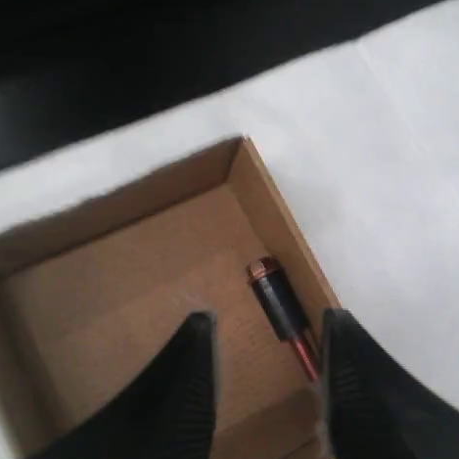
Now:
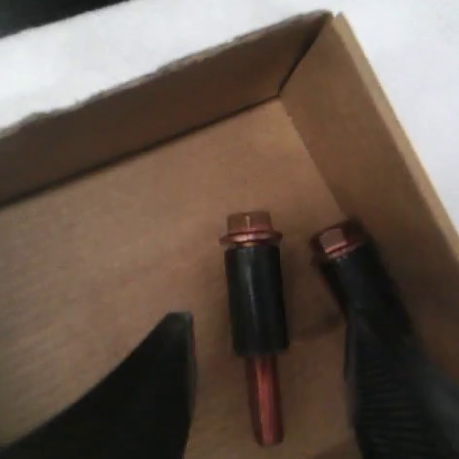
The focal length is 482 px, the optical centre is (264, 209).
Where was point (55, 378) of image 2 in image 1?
[91, 357]
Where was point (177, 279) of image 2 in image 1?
[166, 296]
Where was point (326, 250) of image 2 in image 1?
[253, 273]
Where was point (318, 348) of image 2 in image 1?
[256, 338]
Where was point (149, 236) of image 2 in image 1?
[148, 270]
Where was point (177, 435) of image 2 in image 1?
on the gripper
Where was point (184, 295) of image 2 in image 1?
[170, 305]
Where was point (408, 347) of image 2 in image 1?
on the gripper
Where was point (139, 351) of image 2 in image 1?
on the gripper
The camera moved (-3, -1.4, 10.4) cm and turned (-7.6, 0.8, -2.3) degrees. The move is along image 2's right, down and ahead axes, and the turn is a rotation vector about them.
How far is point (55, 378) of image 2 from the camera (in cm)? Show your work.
Same point in image 1: (91, 357)
Lens distortion: small
With the camera's turn undone = (91, 357) rotated by (7.6, -0.8, 2.3) degrees = (84, 283)
Disparity in y = 283 − 378 = -95 px
Pixels from centre = 283 − 209 = 74 px
Depth = (focal length × move down − pixels from centre × move ahead) ÷ disparity = (482 × (-1.4) − 74 × 10.4) ÷ (-95) = (-674.8 − 769.6) ÷ (-95) = -1444.4 ÷ (-95) = 15.2 cm
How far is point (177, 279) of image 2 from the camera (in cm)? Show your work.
Same point in image 1: (166, 296)
Lens distortion: small
With the camera's turn undone = (166, 296) rotated by (7.6, -0.8, 2.3) degrees = (158, 227)
Disparity in y = 227 − 279 = -52 px
Pixels from centre = 227 − 209 = 18 px
Depth = (focal length × move down − pixels from centre × move ahead) ÷ disparity = (482 × (-1.4) − 18 × 10.4) ÷ (-52) = (-674.8 − 187.2) ÷ (-52) = -862 ÷ (-52) = 16.6 cm
